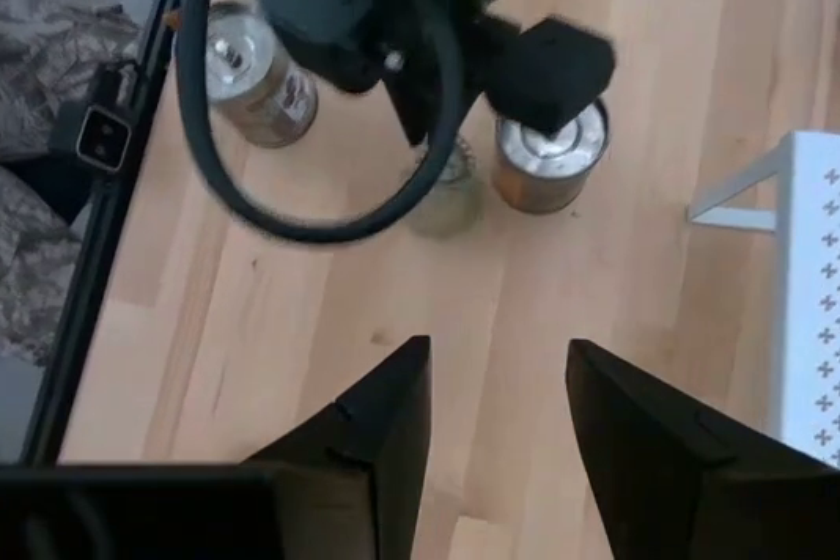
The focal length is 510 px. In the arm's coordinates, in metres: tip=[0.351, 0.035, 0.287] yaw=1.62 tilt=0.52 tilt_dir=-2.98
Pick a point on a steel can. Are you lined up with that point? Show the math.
Steel can: at (545, 164)
Going straight down, the gripper lands at: (494, 357)
Offset right in the image ≈ 0.033 m
Offset up in the image ≈ 0.123 m
Image right, in the arm's axes = (cos(yaw), sin(yaw)) = (cos(1.62), sin(1.62)) = (-0.049, 0.999)
Image up, in the arm's axes = (-sin(yaw), cos(yaw)) = (-0.999, -0.049)
Move = offset right * image right + offset up * image up = 0.033 * (-0.049, 0.999) + 0.123 * (-0.999, -0.049) = (-0.124, 0.027) m
New position = tip + move = (0.351, 0.035) + (-0.124, 0.027) = (0.227, 0.062) m
Length of the move = sqrt((-0.124)^2 + 0.027^2) = 0.127 m
Lined up (within 0.02 m)? 0.127 >= 0.02, so no
